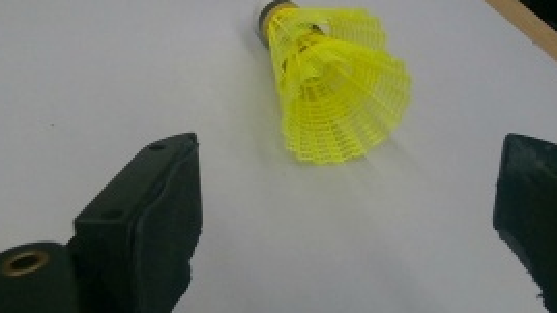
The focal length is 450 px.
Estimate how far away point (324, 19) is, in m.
0.226
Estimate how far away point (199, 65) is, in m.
0.241
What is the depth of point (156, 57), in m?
0.235
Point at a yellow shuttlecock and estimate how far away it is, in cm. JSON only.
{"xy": [342, 79], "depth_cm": 23.8}
